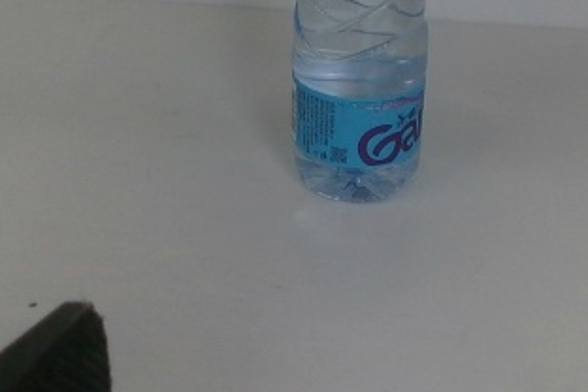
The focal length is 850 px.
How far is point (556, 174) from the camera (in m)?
0.455
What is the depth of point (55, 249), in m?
0.392
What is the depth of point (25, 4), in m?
0.642
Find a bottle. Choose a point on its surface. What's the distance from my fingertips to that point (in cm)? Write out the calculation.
Where the fingertips would meet: at (368, 357), depth ~ 11.9 cm
Bottle: at (360, 55), depth ~ 38.3 cm
Ahead = object depth - fingertip depth = 38.3 - 11.9 = 26.4 cm
Right of the fingertips ~ 1.1 cm
Down from the fingertips ~ -6.5 cm
Total distance = sqrt(ahead**2 + right**2 + down**2) = sqrt(26.4**2 + 1.1**2 + (-6.5)**2) = 27.2 cm
